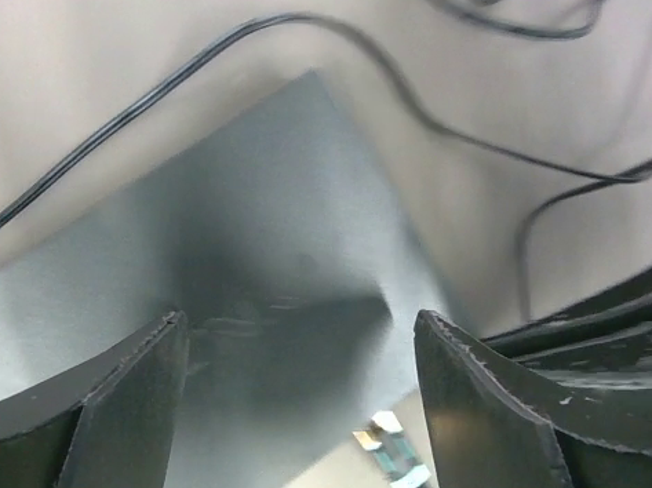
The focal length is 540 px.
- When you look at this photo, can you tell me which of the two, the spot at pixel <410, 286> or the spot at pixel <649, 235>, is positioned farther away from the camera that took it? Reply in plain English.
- Comparing how far the spot at pixel <410, 286> and the spot at pixel <649, 235> are from the camera, the farther is the spot at pixel <649, 235>.
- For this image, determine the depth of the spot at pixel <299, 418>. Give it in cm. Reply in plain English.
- The distance from the camera to the spot at pixel <299, 418> is 16.2 centimeters.
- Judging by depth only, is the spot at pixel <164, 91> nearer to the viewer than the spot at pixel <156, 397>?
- No.
